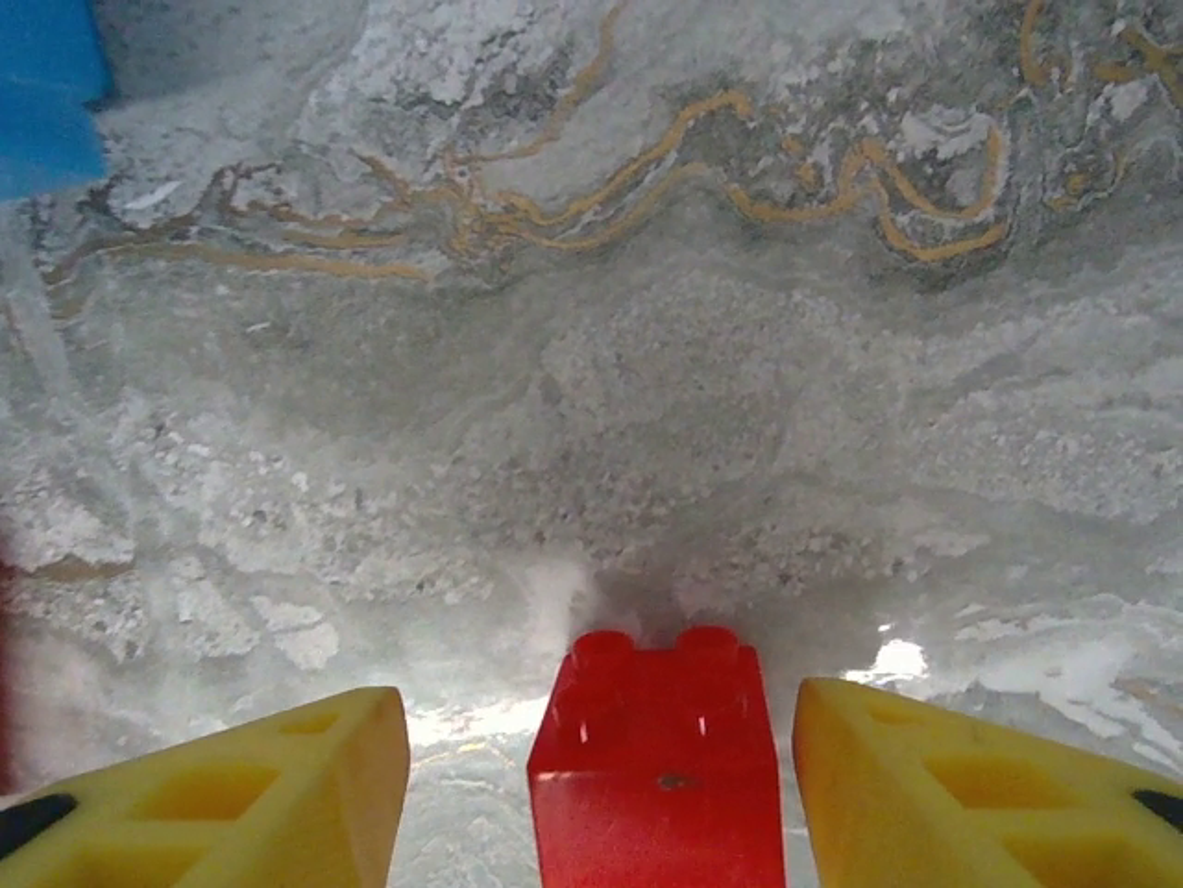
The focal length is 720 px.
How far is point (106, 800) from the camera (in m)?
0.064
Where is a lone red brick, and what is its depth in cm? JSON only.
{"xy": [657, 759], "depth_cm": 8.8}
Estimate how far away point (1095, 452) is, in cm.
10.4
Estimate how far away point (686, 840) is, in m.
0.087
